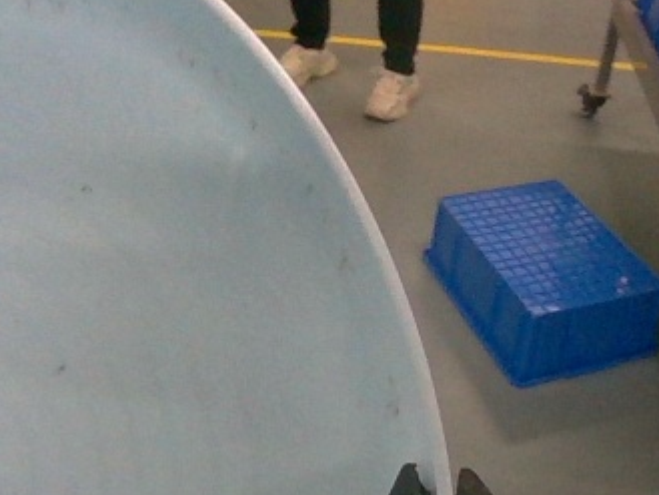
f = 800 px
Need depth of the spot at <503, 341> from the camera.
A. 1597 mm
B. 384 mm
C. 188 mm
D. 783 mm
A
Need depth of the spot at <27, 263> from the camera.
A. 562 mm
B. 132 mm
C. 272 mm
B
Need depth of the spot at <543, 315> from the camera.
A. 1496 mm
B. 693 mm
A
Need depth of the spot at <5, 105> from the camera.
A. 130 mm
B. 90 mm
A
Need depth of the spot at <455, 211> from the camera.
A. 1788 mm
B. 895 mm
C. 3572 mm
A
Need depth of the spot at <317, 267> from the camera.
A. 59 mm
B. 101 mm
B
